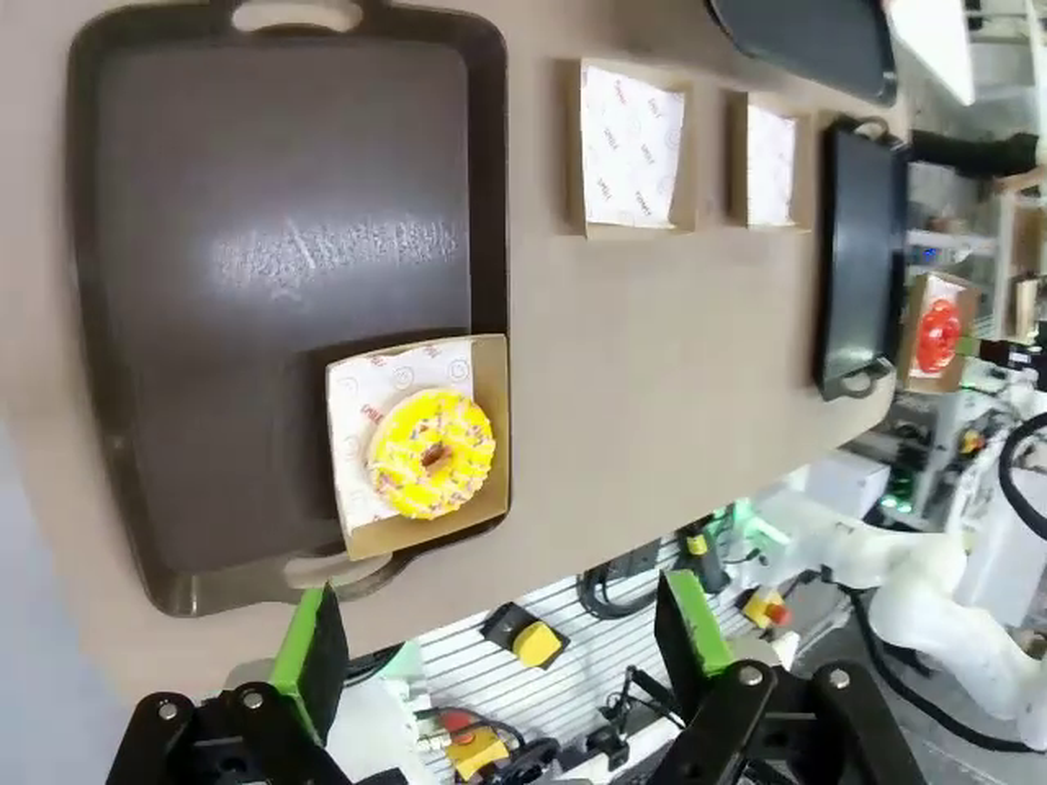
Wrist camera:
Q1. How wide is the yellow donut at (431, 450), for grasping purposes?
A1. 94 mm

